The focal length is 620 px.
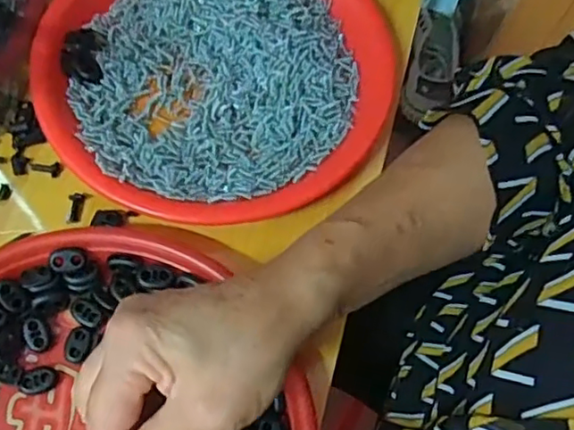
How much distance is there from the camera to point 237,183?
1.265 feet

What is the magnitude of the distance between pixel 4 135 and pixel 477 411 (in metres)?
0.33

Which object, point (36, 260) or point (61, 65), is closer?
point (36, 260)

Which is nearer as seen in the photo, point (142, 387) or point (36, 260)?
point (142, 387)

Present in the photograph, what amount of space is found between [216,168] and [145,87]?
80mm

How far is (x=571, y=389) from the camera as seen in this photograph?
0.23 metres

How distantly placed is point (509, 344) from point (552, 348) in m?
0.02

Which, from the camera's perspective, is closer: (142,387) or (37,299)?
(142,387)

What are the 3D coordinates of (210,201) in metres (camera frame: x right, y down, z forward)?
(-0.048, -0.008, 0.377)

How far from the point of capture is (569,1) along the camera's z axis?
785 mm

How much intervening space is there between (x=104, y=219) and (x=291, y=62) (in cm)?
15.6

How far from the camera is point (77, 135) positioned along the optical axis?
38.4 centimetres

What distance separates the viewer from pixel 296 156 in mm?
397

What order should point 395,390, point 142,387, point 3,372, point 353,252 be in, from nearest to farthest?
point 142,387 < point 353,252 < point 3,372 < point 395,390

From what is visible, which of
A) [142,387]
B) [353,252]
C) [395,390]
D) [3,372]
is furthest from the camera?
[395,390]

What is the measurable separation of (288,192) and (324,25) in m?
0.13

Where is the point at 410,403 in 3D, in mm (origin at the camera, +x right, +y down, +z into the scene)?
(75, 117, 380)

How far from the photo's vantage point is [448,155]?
12.23 inches

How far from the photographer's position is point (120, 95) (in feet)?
1.35

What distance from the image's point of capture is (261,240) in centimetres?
38.1

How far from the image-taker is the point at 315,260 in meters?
0.26

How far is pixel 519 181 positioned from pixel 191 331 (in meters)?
0.18

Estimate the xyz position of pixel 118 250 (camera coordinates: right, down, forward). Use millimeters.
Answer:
(-99, 21, 351)
